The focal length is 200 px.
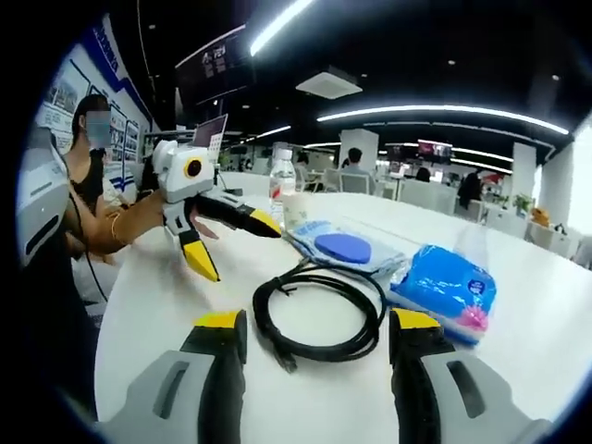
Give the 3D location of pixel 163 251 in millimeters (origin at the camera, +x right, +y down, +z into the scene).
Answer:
(-271, 47, 275)

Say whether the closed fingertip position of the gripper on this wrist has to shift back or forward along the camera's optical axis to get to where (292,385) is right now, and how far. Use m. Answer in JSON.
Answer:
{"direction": "back", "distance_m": 0.021}

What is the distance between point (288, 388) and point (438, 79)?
4.182m

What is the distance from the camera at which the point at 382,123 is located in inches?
180.81

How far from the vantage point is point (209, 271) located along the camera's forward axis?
6.45 inches

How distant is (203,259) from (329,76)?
12.079 feet

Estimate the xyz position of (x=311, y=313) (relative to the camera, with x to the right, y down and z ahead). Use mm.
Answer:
(-3, 92, 191)

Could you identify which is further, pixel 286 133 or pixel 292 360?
pixel 286 133

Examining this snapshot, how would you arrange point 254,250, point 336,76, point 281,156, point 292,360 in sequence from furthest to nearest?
point 336,76
point 281,156
point 254,250
point 292,360

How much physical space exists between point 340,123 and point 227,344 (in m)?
5.652

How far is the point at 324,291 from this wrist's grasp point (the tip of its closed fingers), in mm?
106

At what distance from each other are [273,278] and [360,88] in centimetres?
399.7

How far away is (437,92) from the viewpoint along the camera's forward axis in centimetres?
268.3

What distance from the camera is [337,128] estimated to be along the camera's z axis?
4.961 meters

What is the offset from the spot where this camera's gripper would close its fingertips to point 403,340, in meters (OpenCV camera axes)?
(0.030, -0.002, -0.056)

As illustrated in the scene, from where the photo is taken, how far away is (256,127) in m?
5.267

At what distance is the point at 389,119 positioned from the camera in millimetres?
4410

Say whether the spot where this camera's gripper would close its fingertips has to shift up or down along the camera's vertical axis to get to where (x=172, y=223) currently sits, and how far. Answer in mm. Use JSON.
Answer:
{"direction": "up", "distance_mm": 57}

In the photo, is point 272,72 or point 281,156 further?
point 272,72

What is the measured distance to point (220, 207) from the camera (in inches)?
9.61

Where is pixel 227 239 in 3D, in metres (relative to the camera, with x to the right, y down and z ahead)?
(-0.172, 0.028, 0.363)

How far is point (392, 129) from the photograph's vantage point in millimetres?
4598

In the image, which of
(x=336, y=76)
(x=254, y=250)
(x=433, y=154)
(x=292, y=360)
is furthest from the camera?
(x=433, y=154)

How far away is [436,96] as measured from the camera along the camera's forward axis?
2869 millimetres

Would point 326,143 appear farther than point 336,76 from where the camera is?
Yes

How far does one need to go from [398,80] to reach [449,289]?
4.139 m

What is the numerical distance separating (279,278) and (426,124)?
5583mm
